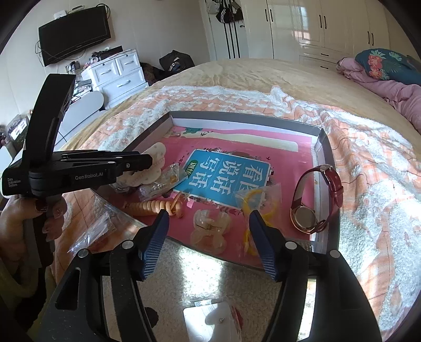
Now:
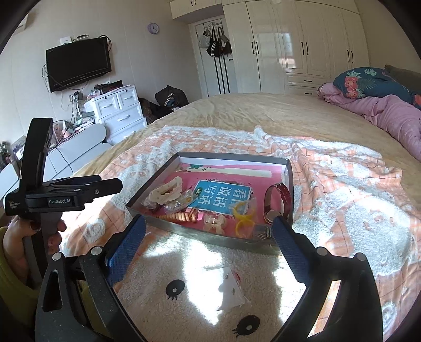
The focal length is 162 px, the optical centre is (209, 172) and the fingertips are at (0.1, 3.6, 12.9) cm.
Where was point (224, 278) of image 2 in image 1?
[218, 322]
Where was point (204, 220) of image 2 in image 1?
[193, 218]
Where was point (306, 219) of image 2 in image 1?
[348, 225]
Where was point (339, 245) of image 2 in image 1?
[382, 270]
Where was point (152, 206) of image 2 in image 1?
[123, 189]
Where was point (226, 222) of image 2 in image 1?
[230, 221]
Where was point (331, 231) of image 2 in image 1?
[377, 246]
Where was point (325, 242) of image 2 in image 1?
[369, 265]
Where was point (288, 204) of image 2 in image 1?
[337, 204]
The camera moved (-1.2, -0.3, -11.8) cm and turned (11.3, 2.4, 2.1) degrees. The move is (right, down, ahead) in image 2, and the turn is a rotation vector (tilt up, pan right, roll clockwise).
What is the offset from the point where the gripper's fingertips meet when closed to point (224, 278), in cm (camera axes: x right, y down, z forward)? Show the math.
Match in image 1: (218, 322)
Lens distortion: too large to triangulate
Depth by eye ~ 18.6 cm
Right of the camera ~ 2.1 cm
Down from the camera ~ 14.4 cm
From the fingertips = (right, down, depth) - fingertips = (2.1, 14.4, 18.6) - (0.1, 3.6, 12.9) = (2.0, 10.8, 5.7) cm
Between the fingers? no
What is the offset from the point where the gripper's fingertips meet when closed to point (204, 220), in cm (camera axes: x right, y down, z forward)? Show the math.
Match in image 1: (193, 218)
Lens distortion: small
With the camera's turn undone = (193, 218) rotated by (-11.3, -2.4, -2.1) degrees = (187, 256)
Shift in y = 256 - 220 = 36 px
Pixels from centre = 256 - 172 = 84 px
Depth = (focal length * move down - pixels from centre * move ahead) / shift = (162 * (-0.3) - 84 * (-11.8)) / 36 = (-48.6 - (-991.2)) / 36 = 942.6 / 36 = 26.2 cm
Right of the camera ~ -0.7 cm
Down from the camera ~ 7.9 cm
From the fingertips = (right, down, depth) - fingertips = (-0.7, 7.9, 26.2) - (0.1, 3.6, 12.9) = (-0.8, 4.3, 13.3) cm
Between the fingers? no
